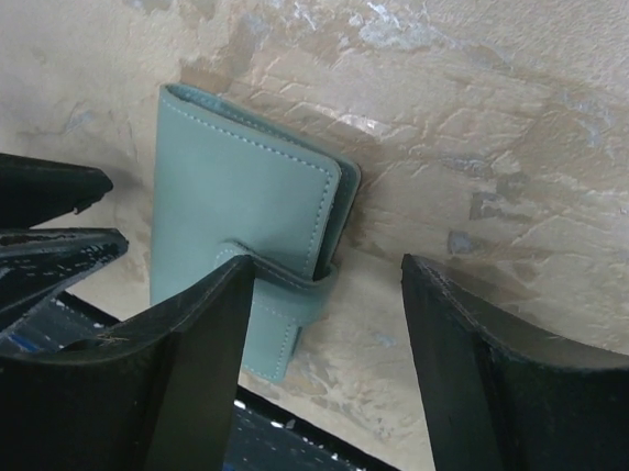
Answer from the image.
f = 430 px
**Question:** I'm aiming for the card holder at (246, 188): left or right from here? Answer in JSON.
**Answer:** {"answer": "left"}

